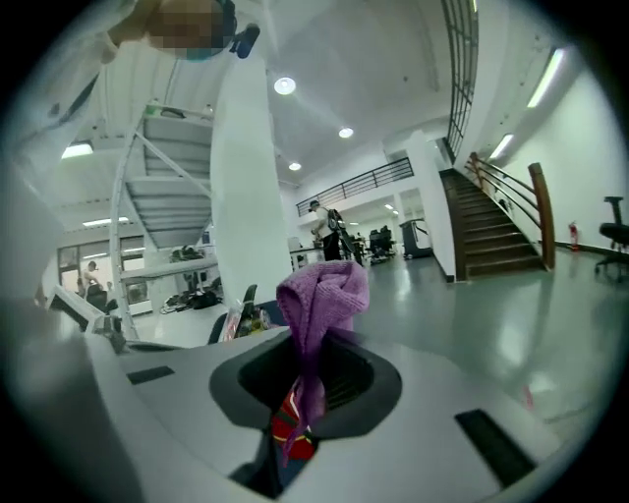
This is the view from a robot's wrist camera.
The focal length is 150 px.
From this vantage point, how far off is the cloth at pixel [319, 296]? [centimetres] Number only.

8.7

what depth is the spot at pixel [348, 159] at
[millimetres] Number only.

5321

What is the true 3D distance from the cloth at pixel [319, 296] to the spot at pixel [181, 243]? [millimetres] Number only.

2258

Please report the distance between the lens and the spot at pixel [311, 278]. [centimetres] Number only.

9.3

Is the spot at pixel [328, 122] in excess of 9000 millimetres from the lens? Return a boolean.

false

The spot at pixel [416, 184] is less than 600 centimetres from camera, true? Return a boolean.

true

